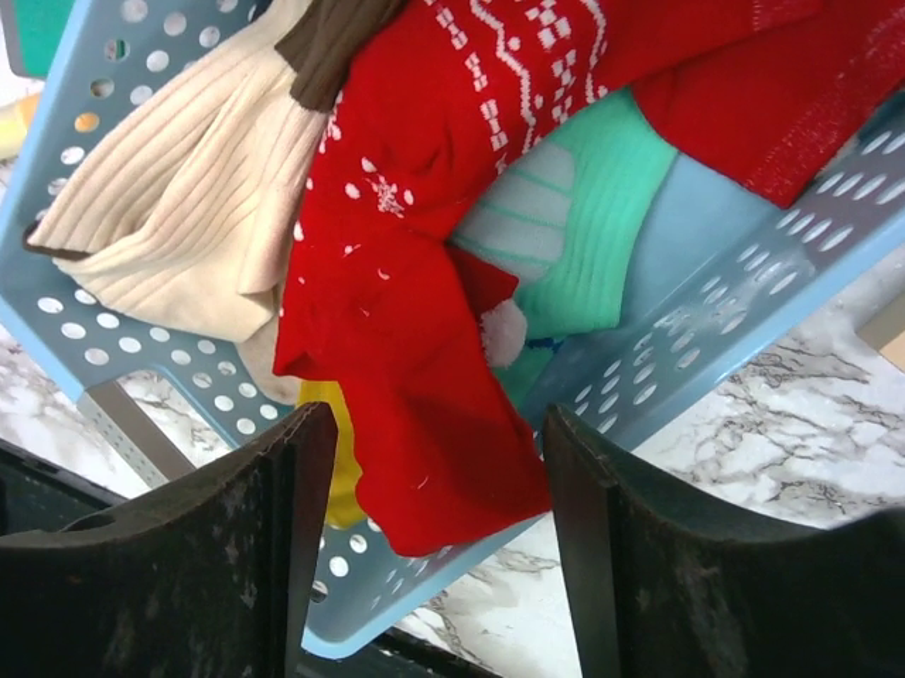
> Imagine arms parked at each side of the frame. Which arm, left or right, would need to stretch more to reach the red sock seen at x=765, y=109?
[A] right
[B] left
B
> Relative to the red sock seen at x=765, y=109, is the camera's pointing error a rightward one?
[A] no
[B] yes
A
